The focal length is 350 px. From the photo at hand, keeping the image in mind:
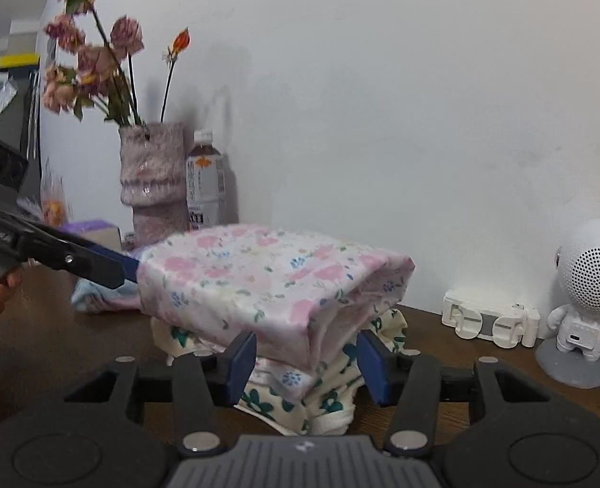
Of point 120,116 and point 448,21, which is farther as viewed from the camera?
point 120,116

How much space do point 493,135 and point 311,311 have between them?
0.274 meters

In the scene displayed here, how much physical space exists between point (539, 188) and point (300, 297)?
0.884ft

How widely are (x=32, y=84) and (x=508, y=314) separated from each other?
358.0cm

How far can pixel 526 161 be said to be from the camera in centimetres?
28.9

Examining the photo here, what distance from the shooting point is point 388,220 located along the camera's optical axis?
40.9 cm

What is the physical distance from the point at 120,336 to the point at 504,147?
44.0 centimetres

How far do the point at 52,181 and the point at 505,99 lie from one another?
7.984 ft

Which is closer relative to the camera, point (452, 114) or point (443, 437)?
point (443, 437)

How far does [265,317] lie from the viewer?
17.1 centimetres

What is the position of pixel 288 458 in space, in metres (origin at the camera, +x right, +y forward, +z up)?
(-0.002, 0.052, -0.036)

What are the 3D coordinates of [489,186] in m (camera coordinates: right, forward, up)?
(0.192, 0.320, 0.059)

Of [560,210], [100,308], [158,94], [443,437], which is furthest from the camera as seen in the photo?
[158,94]

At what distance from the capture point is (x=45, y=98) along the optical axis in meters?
0.523

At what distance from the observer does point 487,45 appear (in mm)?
285

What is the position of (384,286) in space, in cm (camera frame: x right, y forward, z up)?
(5.3, 22.0, -2.7)

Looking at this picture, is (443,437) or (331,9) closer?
(443,437)

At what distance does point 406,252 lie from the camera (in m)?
0.399

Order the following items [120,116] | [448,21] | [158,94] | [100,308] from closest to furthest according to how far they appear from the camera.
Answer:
[448,21]
[100,308]
[120,116]
[158,94]

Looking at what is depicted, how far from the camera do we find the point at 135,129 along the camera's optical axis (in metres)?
0.561

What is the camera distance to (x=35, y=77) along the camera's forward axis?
2.250 meters

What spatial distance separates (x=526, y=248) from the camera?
30.4 centimetres

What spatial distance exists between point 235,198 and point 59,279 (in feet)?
1.113
